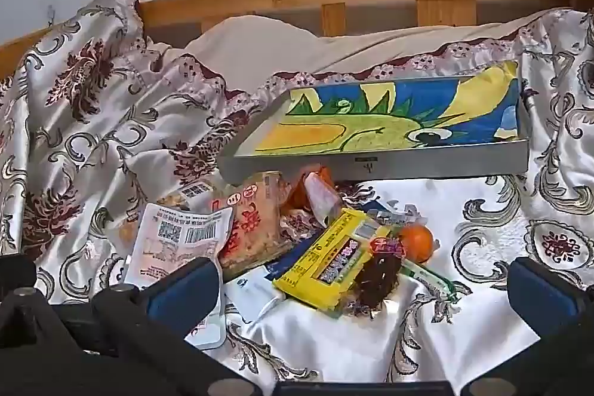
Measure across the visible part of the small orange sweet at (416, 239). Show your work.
Physical span: about 3.5 cm
Edges: (410, 224), (426, 261)
Span in pixels = sqrt((426 - 410)^2 + (261 - 224)^2) = 40 px
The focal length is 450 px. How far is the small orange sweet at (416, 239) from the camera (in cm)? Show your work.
Distance = focal length * physical span / span in pixels = 450 * 3.5 / 40 = 39.4 cm
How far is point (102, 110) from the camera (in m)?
0.647
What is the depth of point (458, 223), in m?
0.401
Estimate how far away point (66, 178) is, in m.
0.496
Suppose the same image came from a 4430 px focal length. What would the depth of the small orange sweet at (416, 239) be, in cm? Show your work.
Distance = focal length * physical span / span in pixels = 4430 * 3.5 / 40 = 387.6 cm
